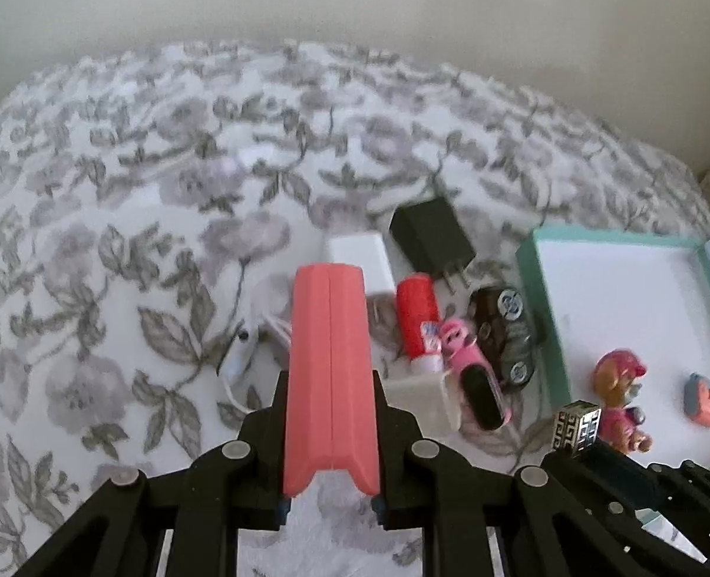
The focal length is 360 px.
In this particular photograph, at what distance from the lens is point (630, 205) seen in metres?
0.30

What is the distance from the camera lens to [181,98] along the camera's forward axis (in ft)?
1.08

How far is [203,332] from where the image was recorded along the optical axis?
214mm

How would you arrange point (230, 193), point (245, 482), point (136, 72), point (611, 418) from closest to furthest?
point (245, 482) < point (611, 418) < point (230, 193) < point (136, 72)

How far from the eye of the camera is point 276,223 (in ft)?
0.85

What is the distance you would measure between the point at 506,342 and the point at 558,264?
10.5cm

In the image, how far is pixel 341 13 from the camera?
38.5cm

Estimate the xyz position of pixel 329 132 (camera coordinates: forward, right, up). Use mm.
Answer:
(308, -22, 141)

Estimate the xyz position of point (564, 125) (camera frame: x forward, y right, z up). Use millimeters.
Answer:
(365, 266, 201)

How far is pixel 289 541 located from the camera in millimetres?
163

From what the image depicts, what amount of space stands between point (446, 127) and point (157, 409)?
347 mm

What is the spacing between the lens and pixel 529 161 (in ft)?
1.04

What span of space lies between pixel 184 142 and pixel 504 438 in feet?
1.17

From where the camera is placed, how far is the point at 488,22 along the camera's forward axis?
36.2cm

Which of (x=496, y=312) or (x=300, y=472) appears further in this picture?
(x=496, y=312)

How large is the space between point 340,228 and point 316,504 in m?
0.18
